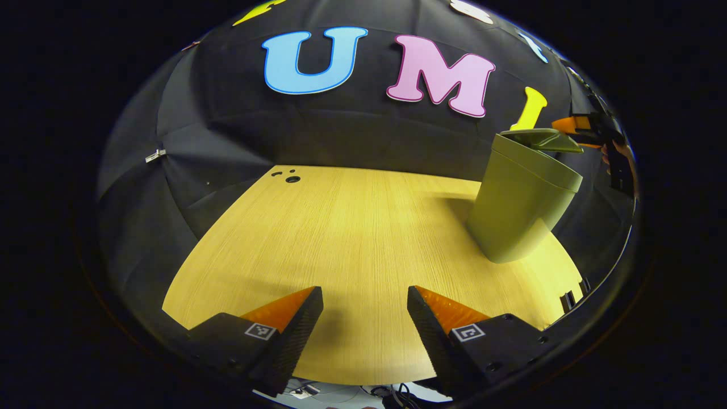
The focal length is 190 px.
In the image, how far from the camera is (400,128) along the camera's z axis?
539 millimetres

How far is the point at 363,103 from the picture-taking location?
47.2 centimetres

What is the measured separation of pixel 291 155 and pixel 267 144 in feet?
0.351

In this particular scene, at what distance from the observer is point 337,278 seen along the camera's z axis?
308 mm

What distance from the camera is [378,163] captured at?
659mm

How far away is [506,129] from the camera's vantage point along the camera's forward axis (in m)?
0.475

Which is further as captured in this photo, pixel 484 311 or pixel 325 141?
pixel 325 141

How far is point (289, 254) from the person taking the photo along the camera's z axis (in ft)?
1.120

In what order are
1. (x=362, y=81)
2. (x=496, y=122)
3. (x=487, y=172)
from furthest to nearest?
(x=496, y=122) > (x=362, y=81) > (x=487, y=172)

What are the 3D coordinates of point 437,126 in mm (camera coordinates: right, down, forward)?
(250, -323, 522)

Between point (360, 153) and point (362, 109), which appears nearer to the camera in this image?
point (362, 109)

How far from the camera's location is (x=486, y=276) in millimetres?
317

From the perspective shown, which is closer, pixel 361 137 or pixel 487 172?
pixel 487 172

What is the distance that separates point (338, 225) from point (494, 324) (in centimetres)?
39.4

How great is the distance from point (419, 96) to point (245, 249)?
67.1 centimetres

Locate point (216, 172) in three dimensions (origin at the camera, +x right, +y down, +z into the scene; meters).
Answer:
(-0.591, -0.169, 0.538)

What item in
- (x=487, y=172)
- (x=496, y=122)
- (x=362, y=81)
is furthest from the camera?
(x=496, y=122)

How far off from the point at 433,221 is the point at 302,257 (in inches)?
13.71

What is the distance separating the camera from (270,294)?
257mm

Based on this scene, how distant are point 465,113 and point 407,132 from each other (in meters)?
0.227

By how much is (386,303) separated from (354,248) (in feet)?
0.485

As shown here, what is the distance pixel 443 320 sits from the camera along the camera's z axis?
87 mm

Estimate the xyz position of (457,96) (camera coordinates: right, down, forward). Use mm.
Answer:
(305, -422, 424)
